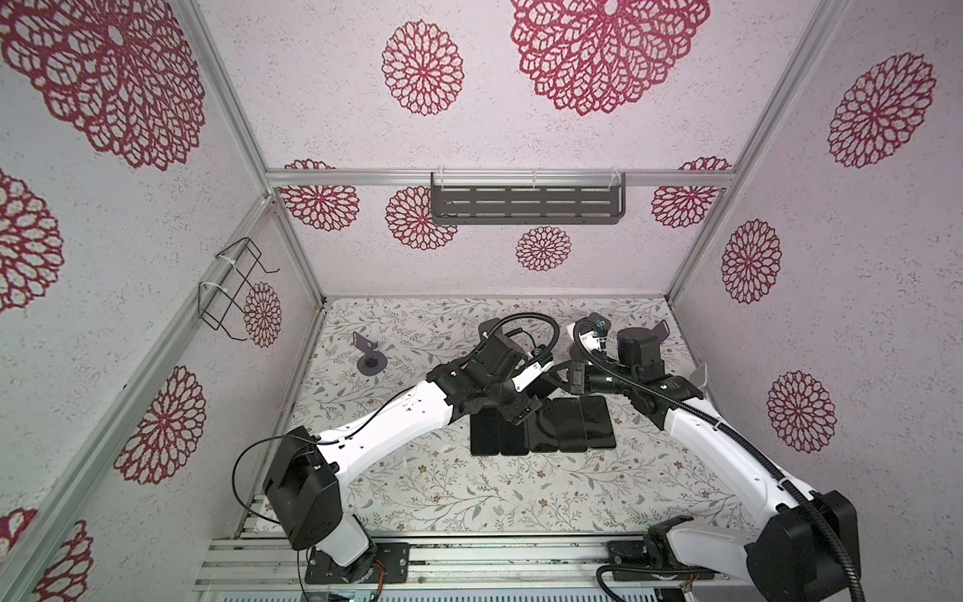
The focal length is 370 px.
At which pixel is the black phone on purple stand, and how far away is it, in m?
(485, 434), 0.925 m
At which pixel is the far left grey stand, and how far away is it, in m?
(373, 362), 1.064 m
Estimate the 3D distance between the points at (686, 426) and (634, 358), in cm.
13.8
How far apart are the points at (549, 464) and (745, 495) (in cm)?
46.8
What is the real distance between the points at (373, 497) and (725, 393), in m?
0.960
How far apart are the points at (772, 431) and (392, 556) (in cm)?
89.3
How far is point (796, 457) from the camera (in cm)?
80.5
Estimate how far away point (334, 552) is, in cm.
58.2
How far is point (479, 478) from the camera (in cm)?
86.7
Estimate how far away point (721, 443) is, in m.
0.496
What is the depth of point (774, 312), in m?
0.867
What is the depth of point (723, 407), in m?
1.040
